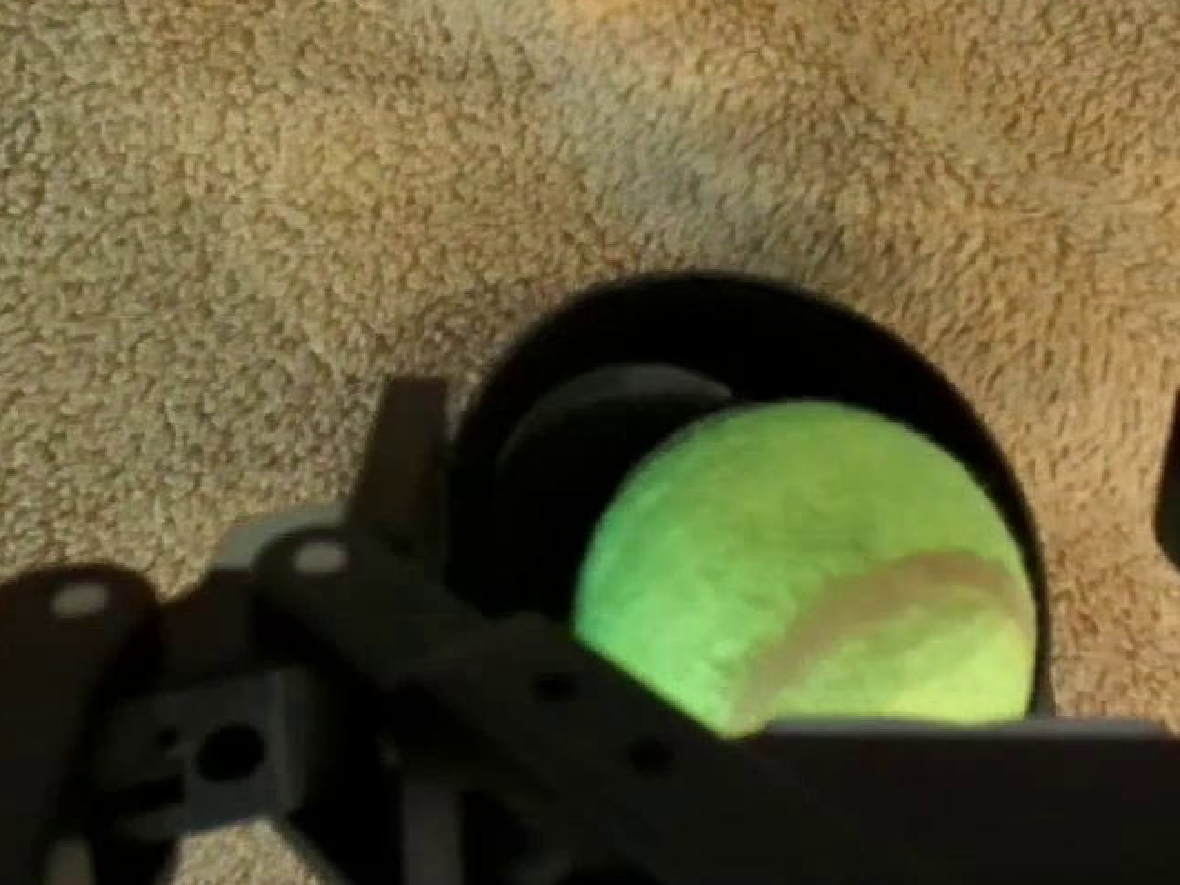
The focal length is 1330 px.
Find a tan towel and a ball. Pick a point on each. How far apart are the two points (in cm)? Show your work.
Tan towel: pixel (75, 19), depth: about 21.4 cm
Ball: pixel (802, 586), depth: about 16.6 cm
Offset in the image plane: about 13.4 cm
Depth offset = 21.4 - 16.6 = 4.8 cm
Distance = sqrt(offset in the image plane^2 + depth offset^2) = sqrt(13.4^2 + 4.8^2) = 14.2 cm
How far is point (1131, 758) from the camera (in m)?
0.09
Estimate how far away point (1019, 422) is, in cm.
23.0
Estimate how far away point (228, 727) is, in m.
0.11
